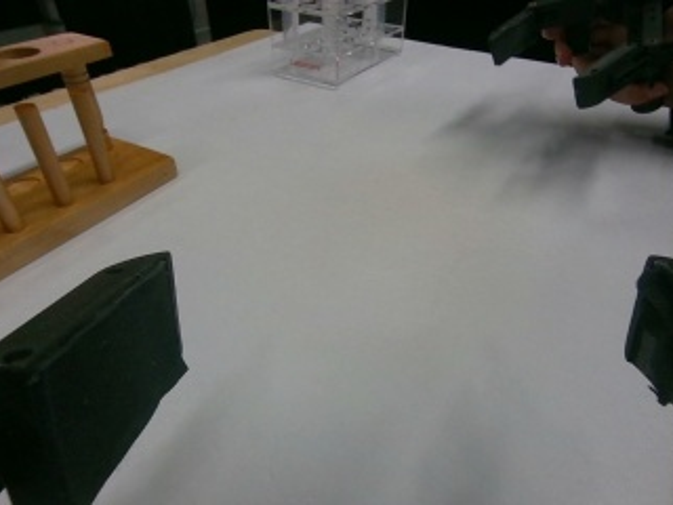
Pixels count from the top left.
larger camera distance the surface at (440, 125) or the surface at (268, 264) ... The surface at (440, 125)
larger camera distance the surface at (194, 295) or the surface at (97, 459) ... The surface at (194, 295)
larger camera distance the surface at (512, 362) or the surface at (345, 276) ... The surface at (345, 276)
